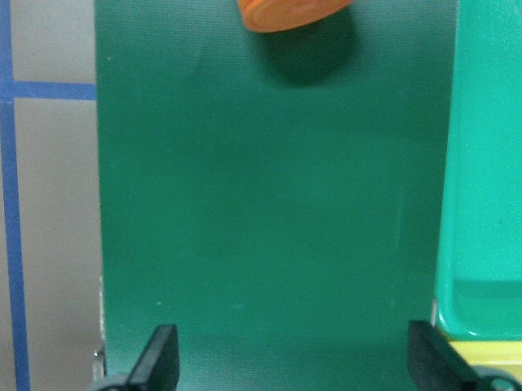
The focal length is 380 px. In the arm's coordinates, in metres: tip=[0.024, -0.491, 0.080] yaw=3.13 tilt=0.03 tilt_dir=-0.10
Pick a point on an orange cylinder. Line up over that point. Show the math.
Orange cylinder: at (263, 15)
Spot straight below the gripper: (289, 320)
Offset right in the image ≈ -0.009 m
Offset up in the image ≈ 0.129 m
Image right, in the arm's axes = (cos(yaw), sin(yaw)) = (cos(3.13), sin(3.13)) = (-1.000, 0.012)
Image up, in the arm's axes = (-sin(yaw), cos(yaw)) = (-0.012, -1.000)
Move = offset right × image right + offset up × image up = -0.009 × (-1.000, 0.012) + 0.129 × (-0.012, -1.000) = (0.007, -0.129) m
Target = tip + move = (0.024, -0.491) + (0.007, -0.129) = (0.031, -0.620) m
Distance to move = √(0.007² + (-0.129)²) = 0.129 m
Lined up before the move (within 0.02 m)? 0.129 ≥ 0.02, so no
